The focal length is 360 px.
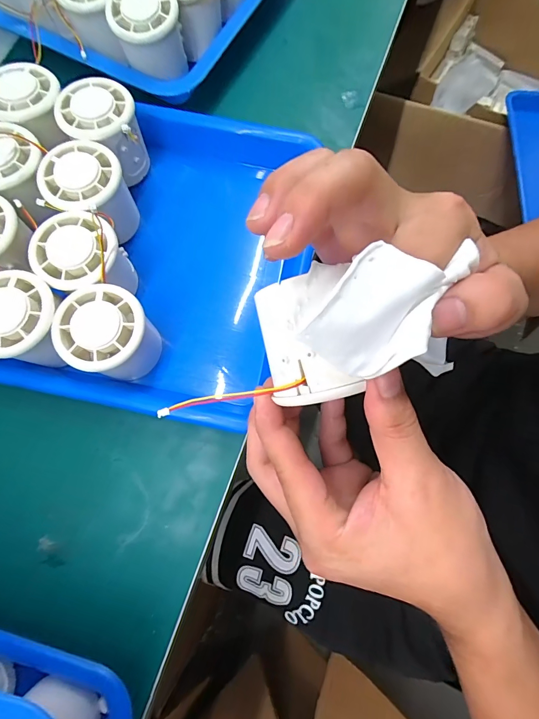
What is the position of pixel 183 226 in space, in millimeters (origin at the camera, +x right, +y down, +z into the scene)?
(-76, -117, 319)

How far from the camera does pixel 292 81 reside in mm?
357

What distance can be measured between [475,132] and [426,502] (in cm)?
81.8

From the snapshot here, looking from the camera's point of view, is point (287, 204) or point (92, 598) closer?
point (287, 204)

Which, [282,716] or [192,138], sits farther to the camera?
[282,716]

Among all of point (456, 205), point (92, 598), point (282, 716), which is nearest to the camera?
point (456, 205)

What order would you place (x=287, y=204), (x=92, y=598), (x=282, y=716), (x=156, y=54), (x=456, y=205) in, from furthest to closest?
(x=282, y=716)
(x=156, y=54)
(x=92, y=598)
(x=456, y=205)
(x=287, y=204)

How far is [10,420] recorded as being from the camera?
283 mm

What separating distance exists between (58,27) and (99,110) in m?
0.147

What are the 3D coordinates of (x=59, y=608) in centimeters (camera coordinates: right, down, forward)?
(-13.8, 16.4, 23.7)

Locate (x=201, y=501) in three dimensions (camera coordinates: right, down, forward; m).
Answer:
(-0.049, 0.102, 0.260)

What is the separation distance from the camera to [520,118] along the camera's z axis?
2.425 ft

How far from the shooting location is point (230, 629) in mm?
858

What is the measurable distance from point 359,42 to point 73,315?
39.7cm

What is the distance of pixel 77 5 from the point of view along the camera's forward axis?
29.3 centimetres

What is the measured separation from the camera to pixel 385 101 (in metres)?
0.717

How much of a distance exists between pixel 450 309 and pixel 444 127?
0.766m

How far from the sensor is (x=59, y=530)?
0.832 feet

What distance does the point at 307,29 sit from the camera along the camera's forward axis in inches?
14.70

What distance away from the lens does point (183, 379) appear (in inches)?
10.88

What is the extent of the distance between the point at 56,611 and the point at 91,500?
6.9cm

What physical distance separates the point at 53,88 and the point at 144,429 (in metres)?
0.264

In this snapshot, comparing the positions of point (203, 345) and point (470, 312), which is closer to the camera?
point (470, 312)
